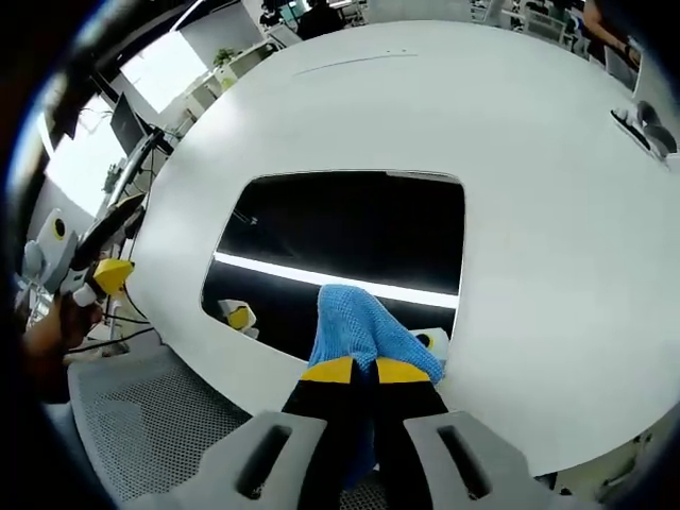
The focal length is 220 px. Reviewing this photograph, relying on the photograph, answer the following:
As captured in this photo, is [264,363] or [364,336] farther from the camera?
[264,363]

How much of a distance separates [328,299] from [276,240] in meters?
0.088

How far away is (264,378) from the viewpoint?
0.489ft

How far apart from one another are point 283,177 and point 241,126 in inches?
9.07

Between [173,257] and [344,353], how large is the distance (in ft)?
0.949

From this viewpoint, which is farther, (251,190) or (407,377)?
(251,190)

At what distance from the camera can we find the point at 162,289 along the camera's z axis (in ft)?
0.770

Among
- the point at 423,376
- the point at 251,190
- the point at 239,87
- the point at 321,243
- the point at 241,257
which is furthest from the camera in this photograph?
the point at 239,87

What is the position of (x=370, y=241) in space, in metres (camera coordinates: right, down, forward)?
(0.014, -0.013, 0.163)

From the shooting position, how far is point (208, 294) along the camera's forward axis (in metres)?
0.194

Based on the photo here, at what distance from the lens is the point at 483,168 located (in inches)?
6.35

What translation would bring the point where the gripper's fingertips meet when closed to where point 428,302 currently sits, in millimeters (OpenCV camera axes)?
(38, -28, 8)

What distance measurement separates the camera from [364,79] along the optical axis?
10.72 inches

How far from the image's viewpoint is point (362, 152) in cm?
20.4

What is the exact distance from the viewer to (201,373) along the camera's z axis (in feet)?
0.548

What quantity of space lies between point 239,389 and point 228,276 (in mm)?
106

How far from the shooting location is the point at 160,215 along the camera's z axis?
1.052ft

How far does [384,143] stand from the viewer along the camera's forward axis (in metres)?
0.201

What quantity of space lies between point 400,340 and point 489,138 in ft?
0.682

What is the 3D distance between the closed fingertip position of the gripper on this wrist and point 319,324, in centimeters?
3.5

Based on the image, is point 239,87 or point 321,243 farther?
point 239,87

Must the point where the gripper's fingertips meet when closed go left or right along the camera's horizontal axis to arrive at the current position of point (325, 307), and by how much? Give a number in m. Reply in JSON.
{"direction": "left", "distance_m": 0.027}

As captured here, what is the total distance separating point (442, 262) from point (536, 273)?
75mm

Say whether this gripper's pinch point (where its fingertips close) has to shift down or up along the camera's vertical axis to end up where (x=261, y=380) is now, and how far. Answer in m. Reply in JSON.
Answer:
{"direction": "down", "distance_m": 0.041}

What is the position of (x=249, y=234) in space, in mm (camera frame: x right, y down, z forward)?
(-101, -25, 204)

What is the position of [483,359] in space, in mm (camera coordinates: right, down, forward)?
(85, 64, 115)

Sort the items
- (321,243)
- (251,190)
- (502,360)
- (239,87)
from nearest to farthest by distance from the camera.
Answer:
1. (502,360)
2. (321,243)
3. (251,190)
4. (239,87)
